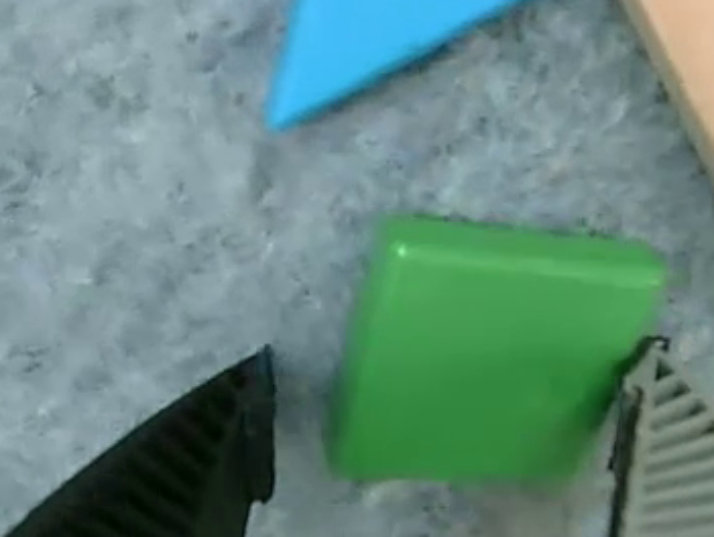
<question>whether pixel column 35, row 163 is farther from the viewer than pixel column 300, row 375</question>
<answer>no</answer>
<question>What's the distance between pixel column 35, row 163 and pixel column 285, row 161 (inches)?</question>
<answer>1.1 in</answer>
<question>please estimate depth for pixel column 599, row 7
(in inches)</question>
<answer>4.0 in</answer>
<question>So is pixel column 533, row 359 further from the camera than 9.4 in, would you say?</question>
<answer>no</answer>
